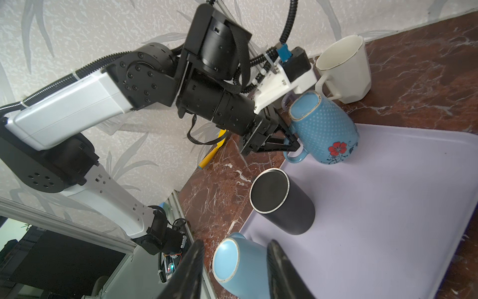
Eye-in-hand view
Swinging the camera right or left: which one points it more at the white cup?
right

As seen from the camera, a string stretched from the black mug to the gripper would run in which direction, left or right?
left

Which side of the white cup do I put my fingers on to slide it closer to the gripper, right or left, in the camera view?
right

